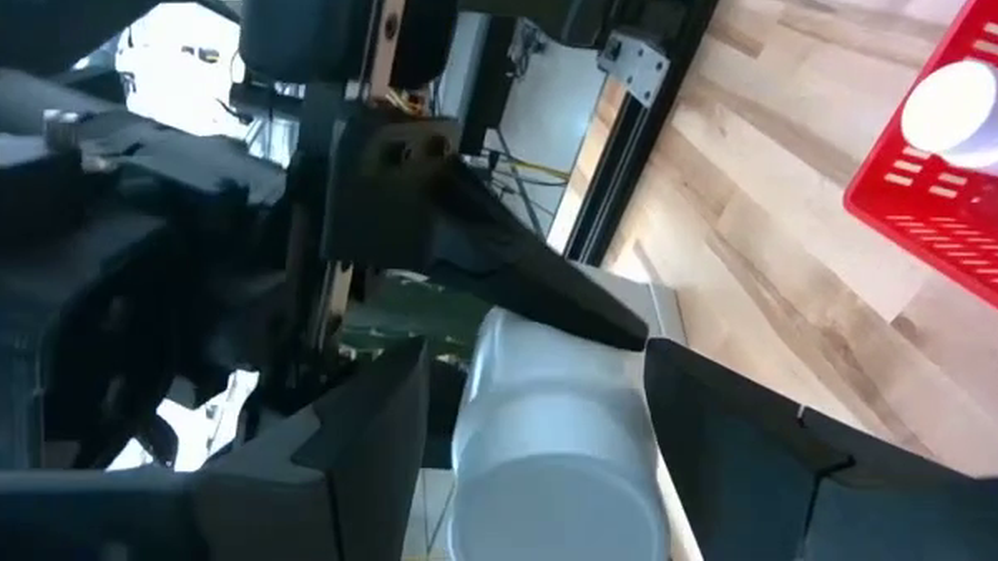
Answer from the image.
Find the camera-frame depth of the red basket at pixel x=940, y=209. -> 26.7 cm.
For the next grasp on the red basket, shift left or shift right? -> Right.
